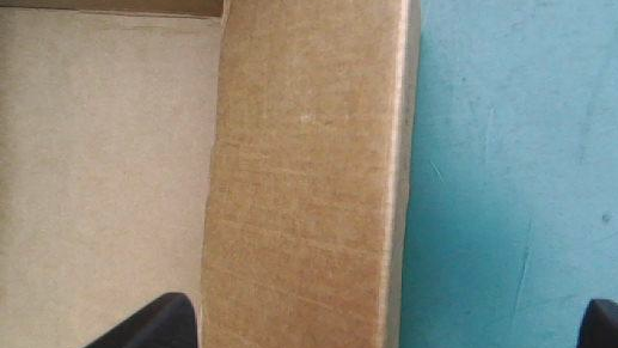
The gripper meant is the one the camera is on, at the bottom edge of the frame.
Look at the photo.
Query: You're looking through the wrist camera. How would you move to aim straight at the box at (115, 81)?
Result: It needs 12.7 centimeters to the left and 1.9 centimeters up.
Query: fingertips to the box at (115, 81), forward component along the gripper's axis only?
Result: Close to 17.6 centimeters.
